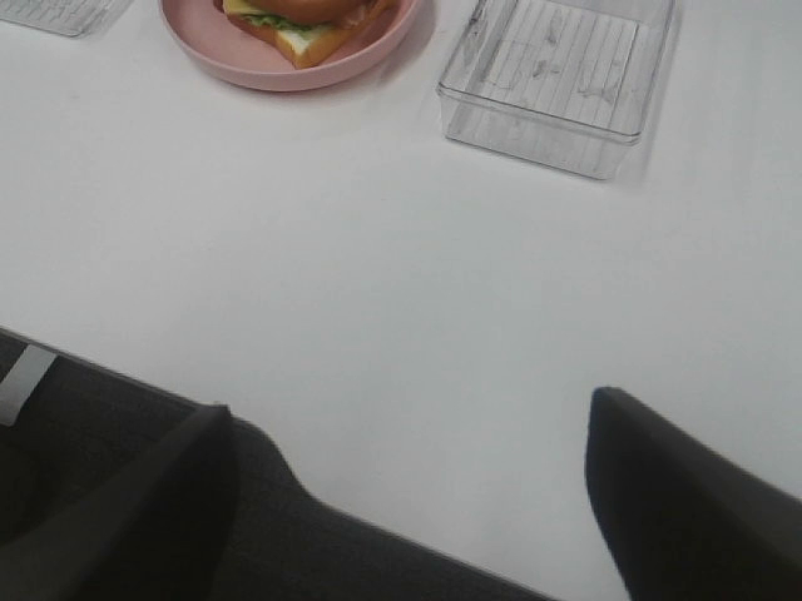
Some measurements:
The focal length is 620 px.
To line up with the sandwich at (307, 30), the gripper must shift left.
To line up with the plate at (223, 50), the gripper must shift left.
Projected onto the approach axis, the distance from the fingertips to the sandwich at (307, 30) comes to 40 cm.
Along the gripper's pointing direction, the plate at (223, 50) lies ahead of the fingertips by 42 cm.
